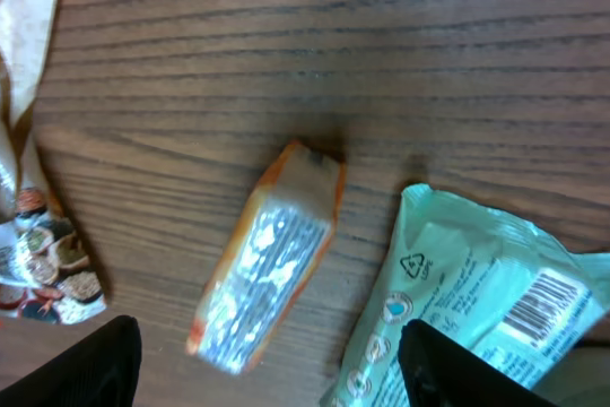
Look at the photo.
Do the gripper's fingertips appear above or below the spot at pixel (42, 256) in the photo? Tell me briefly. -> The gripper's fingertips appear below the spot at pixel (42, 256) in the photo.
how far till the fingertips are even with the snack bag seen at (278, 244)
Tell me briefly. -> Roughly 0.019 metres.
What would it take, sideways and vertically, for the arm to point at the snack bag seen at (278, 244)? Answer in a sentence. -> 0.001 metres to the right and 0.016 metres up should do it.
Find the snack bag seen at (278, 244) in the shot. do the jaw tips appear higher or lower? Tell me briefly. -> In the shot, the jaw tips appear lower than the snack bag seen at (278, 244).
